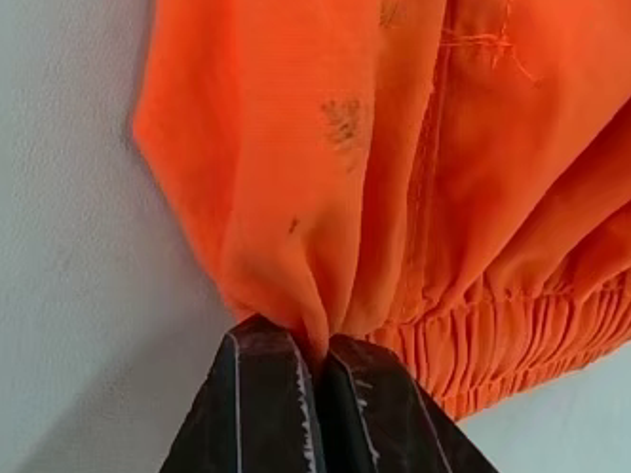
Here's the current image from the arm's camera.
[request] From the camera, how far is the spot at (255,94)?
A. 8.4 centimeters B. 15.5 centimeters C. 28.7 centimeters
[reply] A
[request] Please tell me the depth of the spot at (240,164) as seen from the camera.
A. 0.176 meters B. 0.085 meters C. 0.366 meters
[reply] B
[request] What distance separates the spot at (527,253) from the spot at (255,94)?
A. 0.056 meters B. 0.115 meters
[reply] A
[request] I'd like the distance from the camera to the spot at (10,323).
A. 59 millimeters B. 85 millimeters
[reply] B
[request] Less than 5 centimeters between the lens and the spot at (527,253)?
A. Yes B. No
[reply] B
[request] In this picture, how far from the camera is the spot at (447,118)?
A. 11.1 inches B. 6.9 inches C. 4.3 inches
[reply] C
